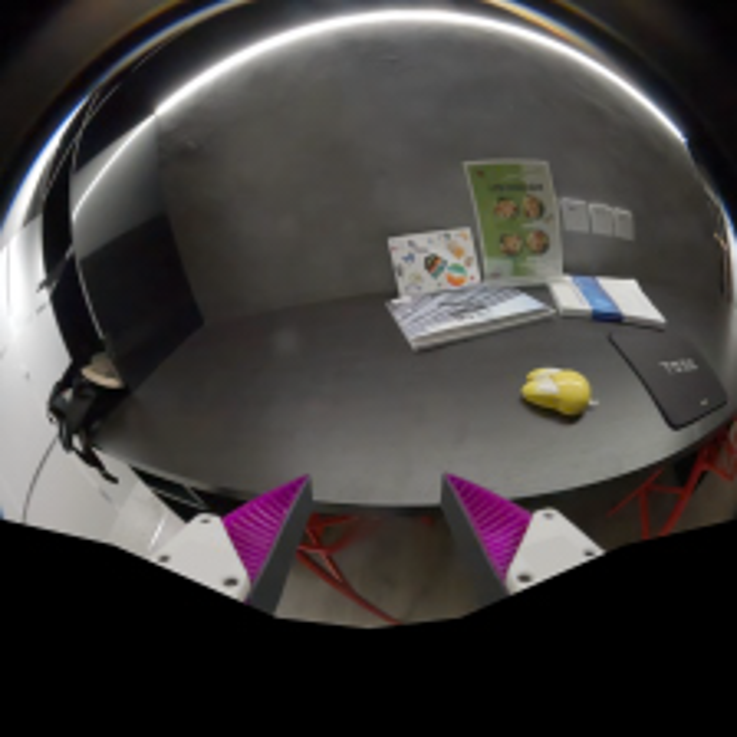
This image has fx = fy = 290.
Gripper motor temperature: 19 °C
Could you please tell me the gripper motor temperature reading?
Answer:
19 °C
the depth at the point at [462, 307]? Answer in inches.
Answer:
Approx. 22.1 inches.
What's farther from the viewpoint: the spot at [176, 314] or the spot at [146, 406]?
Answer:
The spot at [176, 314].
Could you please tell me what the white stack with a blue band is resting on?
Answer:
The dark desk.
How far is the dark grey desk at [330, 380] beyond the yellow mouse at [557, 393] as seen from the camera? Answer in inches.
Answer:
Approx. 6.6 inches.
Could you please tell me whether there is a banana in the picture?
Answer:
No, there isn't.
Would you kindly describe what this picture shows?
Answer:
A wide-angle view from above a two-jawed gripper shows a dark desk against a grey wall, with a yellow object, a black mat, papers and upright cards on it.
